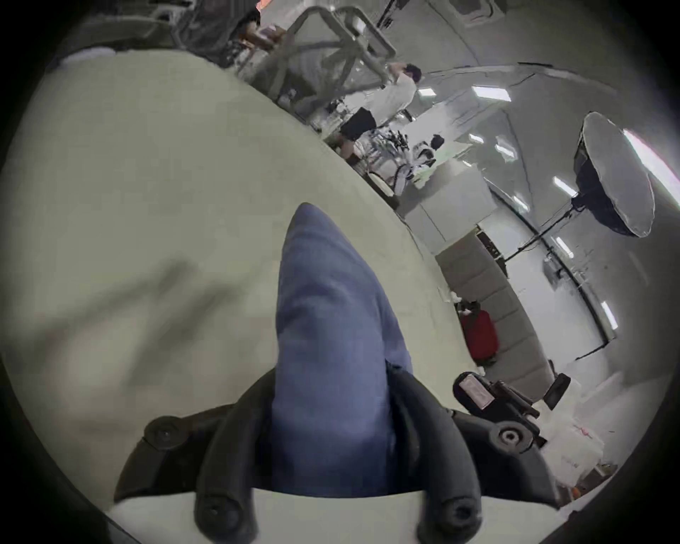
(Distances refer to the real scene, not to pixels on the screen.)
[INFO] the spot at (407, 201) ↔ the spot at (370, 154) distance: 119 cm.
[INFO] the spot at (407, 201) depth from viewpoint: 336 cm.
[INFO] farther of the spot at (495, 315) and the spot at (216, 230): The spot at (495, 315).
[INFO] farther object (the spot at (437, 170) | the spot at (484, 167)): The spot at (484, 167).
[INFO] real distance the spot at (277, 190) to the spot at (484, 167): 814 cm.
